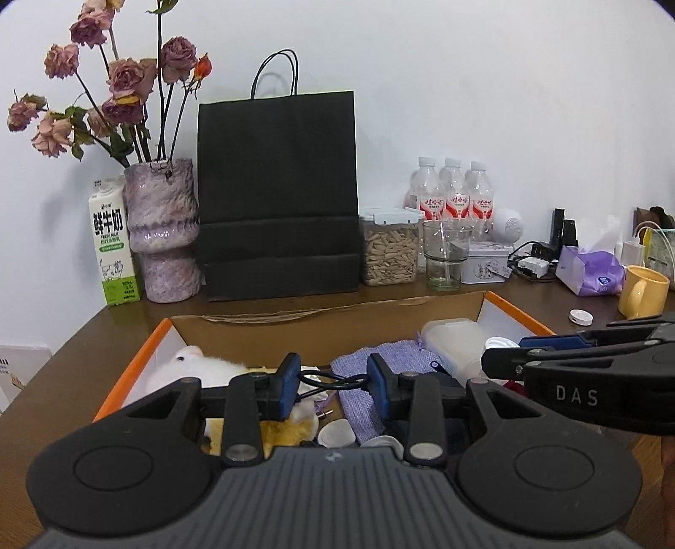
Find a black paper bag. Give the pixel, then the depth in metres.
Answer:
(279, 193), 0.467 metres

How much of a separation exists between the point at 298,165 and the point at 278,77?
21.7 cm

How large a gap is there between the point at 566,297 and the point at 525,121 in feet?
1.416

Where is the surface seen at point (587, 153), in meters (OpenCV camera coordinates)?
(0.723, -0.368, 0.623)

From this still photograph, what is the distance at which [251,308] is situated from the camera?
473 mm

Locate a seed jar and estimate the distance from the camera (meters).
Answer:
[390,249], 0.520 meters

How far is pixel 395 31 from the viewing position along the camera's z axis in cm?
48.6

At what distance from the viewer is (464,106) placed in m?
0.555

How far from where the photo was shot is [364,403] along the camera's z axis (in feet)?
0.793

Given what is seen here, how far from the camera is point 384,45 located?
49.6 cm

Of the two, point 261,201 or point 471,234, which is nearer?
point 261,201

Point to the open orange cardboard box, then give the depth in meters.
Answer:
[139, 359], 0.199 meters

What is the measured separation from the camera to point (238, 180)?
45.4cm

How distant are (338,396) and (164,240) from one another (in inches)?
14.51

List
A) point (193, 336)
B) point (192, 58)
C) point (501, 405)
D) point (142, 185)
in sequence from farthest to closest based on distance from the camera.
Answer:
1. point (142, 185)
2. point (192, 58)
3. point (193, 336)
4. point (501, 405)

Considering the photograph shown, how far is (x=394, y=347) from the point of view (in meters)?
0.293

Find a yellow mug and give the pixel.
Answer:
(643, 292)

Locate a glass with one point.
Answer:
(447,258)

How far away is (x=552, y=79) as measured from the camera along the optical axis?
0.545 m

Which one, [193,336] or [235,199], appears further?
[235,199]

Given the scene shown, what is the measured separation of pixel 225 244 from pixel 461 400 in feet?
1.476

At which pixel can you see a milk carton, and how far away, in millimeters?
(112, 245), 457 millimeters

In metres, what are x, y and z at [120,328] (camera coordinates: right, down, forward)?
(-0.329, 0.070, 0.399)
